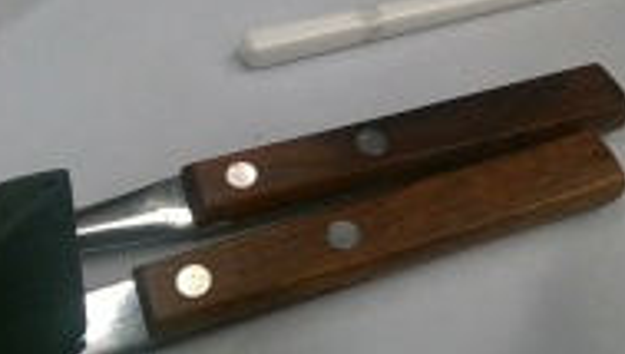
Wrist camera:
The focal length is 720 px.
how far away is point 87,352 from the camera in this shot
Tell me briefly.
It's roughly 125 millimeters from the lens.
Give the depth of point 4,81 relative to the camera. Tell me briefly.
Point 4,81 sits about 161 millimeters away.
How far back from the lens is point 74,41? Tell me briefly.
Approximately 169 millimeters.
